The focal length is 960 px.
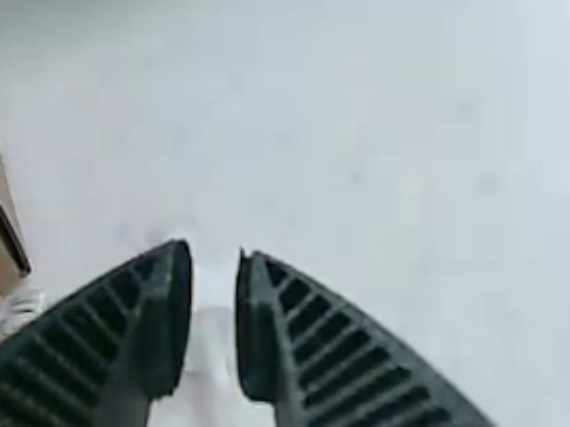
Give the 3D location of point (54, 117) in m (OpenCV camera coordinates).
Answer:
(-0.091, -0.038, 0.374)

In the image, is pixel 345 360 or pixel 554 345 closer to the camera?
pixel 345 360

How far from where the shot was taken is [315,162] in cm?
33.4

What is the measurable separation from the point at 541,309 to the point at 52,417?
20.4cm

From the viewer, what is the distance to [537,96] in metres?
0.350

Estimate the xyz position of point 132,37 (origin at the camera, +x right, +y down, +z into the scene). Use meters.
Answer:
(-0.065, -0.076, 0.405)

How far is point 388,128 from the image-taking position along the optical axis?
34.3cm

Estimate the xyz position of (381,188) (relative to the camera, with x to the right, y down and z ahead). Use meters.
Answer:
(0.032, -0.009, 0.322)

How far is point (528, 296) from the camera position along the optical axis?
0.930 ft

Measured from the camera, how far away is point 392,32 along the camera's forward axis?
387mm

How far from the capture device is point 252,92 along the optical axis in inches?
14.34

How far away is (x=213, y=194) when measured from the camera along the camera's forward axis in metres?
0.331

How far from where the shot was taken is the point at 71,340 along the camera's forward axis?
4.41 inches

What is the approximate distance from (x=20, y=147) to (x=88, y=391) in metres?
0.278

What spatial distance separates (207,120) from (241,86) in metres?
0.022

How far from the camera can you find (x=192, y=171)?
34.0 cm

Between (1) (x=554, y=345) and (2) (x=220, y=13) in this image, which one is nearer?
(1) (x=554, y=345)

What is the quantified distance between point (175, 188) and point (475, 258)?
10.6 centimetres

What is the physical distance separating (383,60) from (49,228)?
0.143 m

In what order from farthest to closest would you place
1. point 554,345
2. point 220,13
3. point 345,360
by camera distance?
point 220,13, point 554,345, point 345,360

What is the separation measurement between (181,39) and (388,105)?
9.9cm

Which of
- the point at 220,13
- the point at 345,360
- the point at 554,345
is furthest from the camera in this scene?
the point at 220,13
